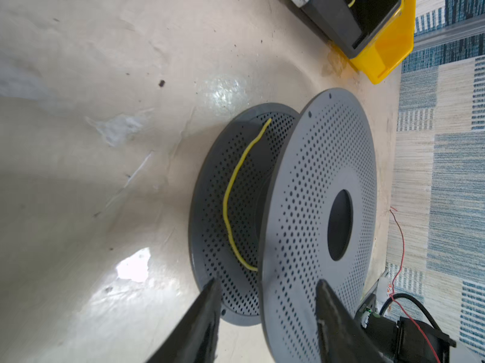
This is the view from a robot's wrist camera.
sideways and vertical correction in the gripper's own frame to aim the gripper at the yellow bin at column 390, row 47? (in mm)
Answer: 205 mm right, then 114 mm up
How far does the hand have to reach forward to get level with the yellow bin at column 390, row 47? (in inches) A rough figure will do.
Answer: about 13 in
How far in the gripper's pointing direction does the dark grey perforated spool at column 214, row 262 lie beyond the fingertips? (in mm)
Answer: about 44 mm
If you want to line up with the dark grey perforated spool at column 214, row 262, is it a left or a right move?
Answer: left
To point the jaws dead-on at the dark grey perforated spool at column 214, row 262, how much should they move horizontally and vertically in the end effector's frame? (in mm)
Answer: 38 mm left, then 31 mm down
